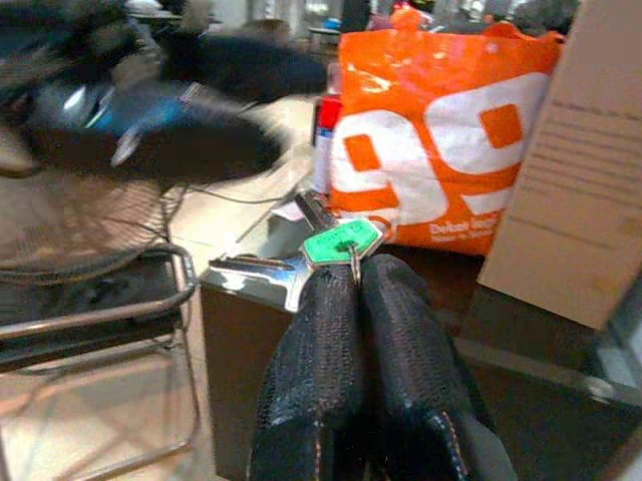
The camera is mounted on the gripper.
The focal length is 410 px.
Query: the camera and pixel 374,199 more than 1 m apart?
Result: No
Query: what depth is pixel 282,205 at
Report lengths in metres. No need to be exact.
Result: 0.76
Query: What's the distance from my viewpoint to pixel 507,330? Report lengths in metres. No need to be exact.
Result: 0.52
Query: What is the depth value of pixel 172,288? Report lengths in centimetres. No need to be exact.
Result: 77
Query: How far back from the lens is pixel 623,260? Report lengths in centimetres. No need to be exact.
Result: 48
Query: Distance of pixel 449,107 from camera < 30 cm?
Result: No
